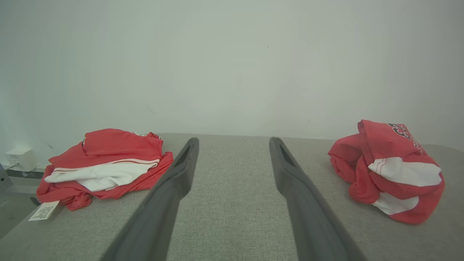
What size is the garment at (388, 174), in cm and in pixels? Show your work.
Real span: about 13.0 cm
Endpoints: (357, 201), (421, 146)
Span in pixels = sqrt((421 - 357)^2 + (201 - 146)^2) = 84 px
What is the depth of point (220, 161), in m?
0.37
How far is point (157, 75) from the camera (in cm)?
59.9
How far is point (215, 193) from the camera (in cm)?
29.1
